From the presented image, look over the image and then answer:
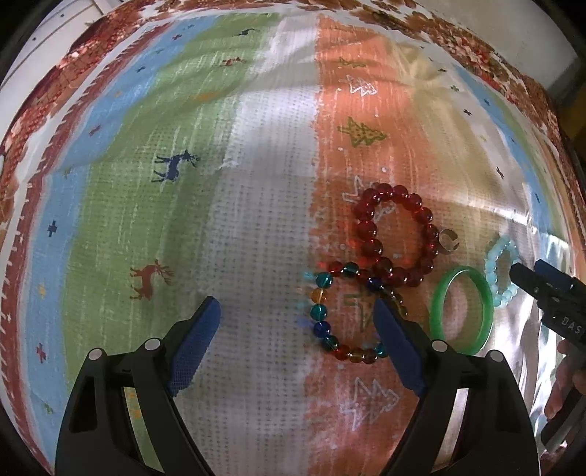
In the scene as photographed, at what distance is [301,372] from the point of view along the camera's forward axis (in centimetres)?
10.9

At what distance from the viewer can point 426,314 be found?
129mm

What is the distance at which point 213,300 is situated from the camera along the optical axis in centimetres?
10.6

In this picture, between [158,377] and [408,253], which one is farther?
[408,253]

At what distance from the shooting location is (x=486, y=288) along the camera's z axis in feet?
0.45

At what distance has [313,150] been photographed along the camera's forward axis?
0.507 ft

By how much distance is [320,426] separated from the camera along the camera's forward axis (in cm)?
9.9

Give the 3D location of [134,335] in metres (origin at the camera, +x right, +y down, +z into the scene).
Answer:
(-0.098, 0.056, 0.101)

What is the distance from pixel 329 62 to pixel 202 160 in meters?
0.20

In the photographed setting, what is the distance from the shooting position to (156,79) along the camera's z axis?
0.549 ft

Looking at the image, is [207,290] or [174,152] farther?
[174,152]

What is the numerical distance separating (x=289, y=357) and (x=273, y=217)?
8.2 centimetres

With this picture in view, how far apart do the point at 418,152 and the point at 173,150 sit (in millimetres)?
204

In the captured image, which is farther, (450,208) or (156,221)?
(450,208)

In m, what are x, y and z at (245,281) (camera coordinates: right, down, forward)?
(-0.028, 0.022, 0.121)

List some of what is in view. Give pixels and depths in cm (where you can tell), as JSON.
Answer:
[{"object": "light blue bead bracelet", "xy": [491, 269]}, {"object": "red bead bracelet", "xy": [397, 236]}, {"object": "striped patterned cloth", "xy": [257, 220], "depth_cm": 13.3}, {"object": "multicolour bead bracelet", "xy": [330, 311]}, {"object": "green bangle", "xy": [462, 309]}, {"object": "small silver ring", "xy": [448, 241]}]

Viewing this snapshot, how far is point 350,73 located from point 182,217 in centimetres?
23.0

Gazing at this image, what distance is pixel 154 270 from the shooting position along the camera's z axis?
0.12 metres
